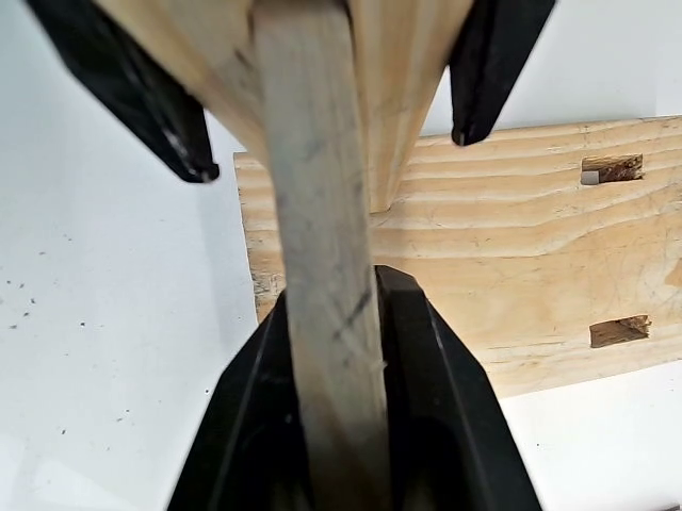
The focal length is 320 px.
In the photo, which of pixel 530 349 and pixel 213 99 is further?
pixel 530 349

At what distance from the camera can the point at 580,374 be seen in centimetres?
14.4

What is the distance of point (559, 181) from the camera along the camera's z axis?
136 mm

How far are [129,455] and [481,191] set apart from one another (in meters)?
0.21

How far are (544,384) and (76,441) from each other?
0.23 metres

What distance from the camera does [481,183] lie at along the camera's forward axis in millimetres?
132

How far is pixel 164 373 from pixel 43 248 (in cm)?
8.3

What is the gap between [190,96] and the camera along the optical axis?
6.7 cm

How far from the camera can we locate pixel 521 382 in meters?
0.14

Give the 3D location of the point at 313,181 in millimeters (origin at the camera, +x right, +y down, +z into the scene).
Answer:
(-5, -14, 54)

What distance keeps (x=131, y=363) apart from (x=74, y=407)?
37 mm

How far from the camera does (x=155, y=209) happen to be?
15.6 centimetres

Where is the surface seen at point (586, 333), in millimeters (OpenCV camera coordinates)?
(105, 29, 142)

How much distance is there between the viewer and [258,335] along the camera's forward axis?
0.234 ft

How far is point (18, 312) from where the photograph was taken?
157 millimetres

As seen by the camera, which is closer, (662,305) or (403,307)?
(403,307)

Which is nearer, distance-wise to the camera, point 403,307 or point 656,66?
point 403,307

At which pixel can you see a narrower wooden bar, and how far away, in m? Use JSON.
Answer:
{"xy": [320, 202], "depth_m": 0.054}
